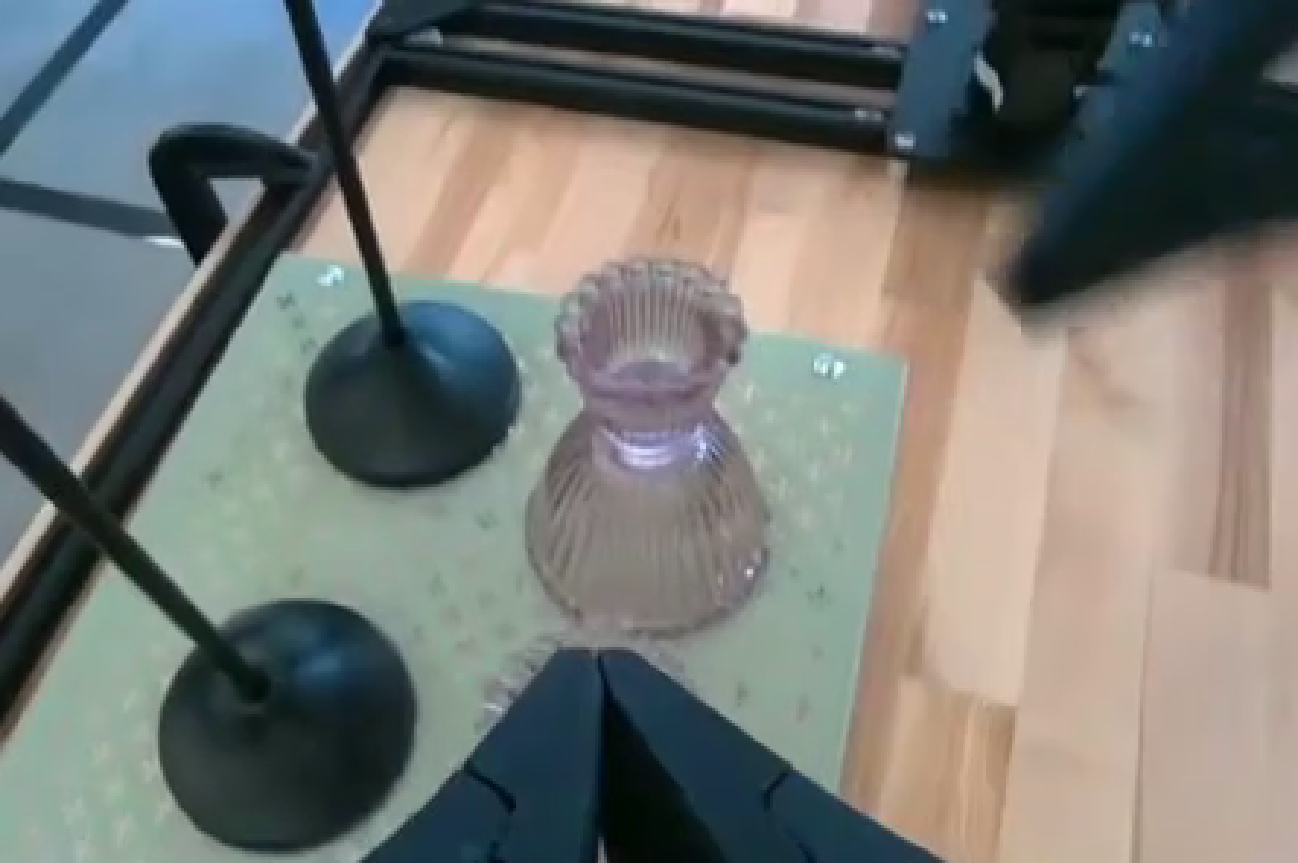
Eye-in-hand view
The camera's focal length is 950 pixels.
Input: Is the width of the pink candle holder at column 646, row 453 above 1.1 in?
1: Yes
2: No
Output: 1
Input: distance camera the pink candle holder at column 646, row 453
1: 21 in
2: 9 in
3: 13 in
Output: 2
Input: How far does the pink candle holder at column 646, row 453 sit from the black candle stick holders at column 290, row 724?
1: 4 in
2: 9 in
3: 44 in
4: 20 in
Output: 1
